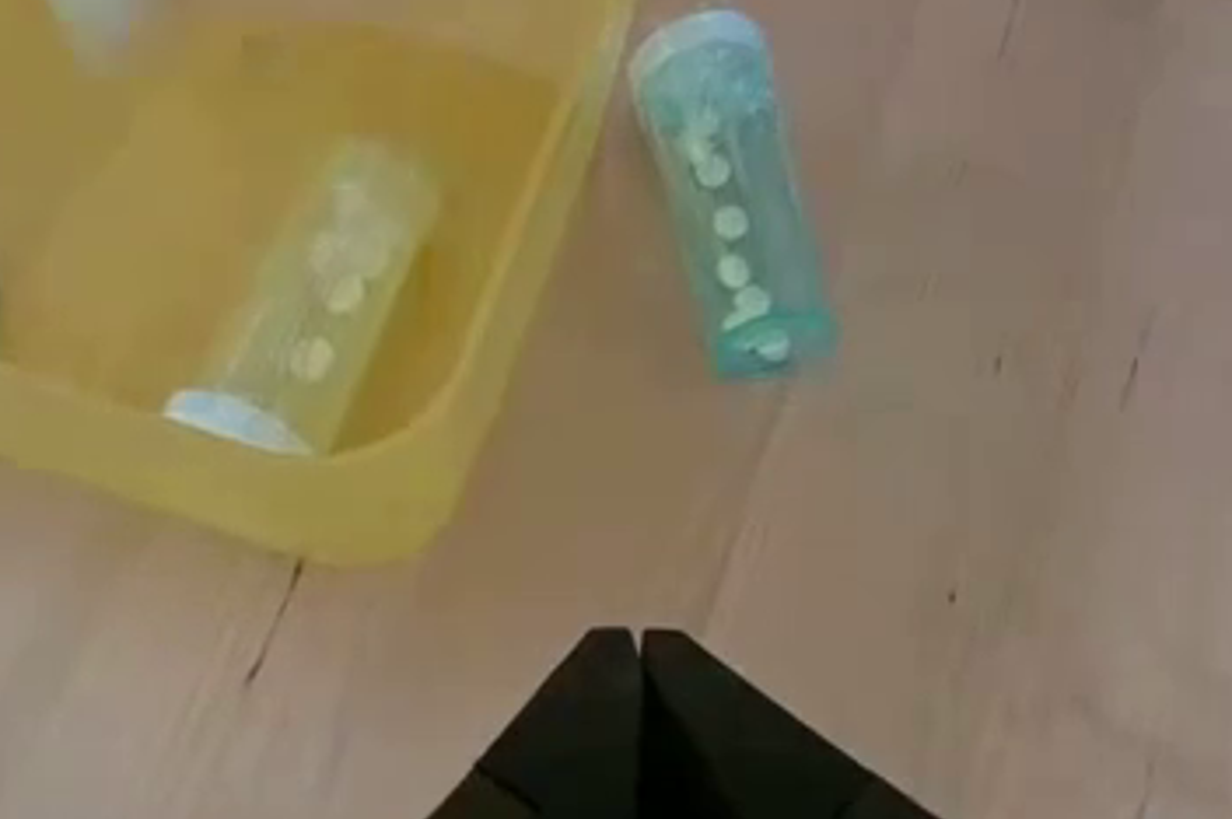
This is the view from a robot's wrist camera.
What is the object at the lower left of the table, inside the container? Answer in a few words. A clear tube with white pieces
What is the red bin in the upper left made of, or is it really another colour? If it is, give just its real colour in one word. Yellow
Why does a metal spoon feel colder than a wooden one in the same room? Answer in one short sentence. Metal conducts heat away from your hand faster than wood does.
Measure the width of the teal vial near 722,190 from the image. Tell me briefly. Maybe 2.4 centimetres.
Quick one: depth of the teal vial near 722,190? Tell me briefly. About 21.3 centimetres.
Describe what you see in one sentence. A yellow plastic bin with a clear, white-capped tube in it sits on a wooden surface beside a teal see-through tube holding small white discs, with my black gripper tips at the bottom.
